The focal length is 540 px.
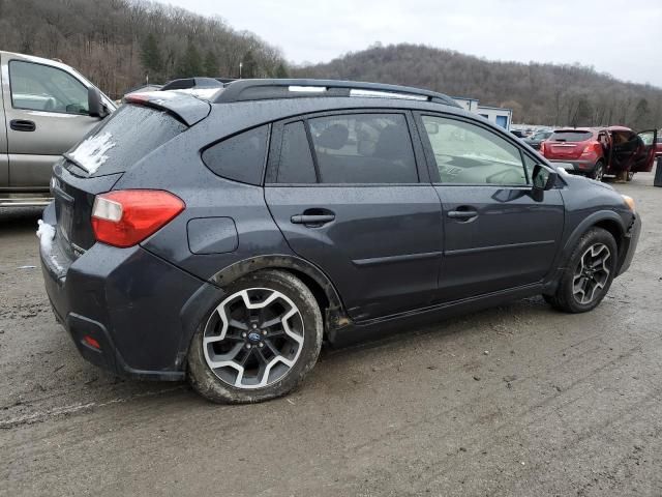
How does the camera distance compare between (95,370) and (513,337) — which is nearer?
(95,370)

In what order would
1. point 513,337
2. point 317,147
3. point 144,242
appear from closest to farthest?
point 144,242 → point 317,147 → point 513,337

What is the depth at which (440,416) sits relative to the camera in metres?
2.78

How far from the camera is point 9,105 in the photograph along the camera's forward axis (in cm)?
569

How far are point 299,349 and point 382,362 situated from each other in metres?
0.71

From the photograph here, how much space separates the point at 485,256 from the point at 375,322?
90 centimetres

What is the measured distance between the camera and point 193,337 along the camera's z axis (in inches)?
101

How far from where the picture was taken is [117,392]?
9.40 ft

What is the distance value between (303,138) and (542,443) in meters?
1.93

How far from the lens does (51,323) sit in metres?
3.73

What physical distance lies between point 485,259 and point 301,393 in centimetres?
149

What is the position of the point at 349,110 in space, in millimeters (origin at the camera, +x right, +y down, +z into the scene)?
(102, -782, 3051)

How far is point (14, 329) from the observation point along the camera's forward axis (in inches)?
142

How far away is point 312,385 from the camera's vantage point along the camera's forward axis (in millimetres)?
3045

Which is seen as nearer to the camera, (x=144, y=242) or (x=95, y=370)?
(x=144, y=242)

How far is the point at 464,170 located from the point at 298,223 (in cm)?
136

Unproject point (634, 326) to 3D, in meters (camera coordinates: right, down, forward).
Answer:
(2.32, 0.60, 4.12)

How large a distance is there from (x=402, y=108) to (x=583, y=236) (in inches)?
74.8

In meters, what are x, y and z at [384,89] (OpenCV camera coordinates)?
(0.33, -0.98, 3.32)

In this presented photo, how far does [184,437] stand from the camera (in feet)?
8.29

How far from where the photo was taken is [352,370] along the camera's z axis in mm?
3244

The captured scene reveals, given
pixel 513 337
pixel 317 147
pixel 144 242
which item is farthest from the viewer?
pixel 513 337
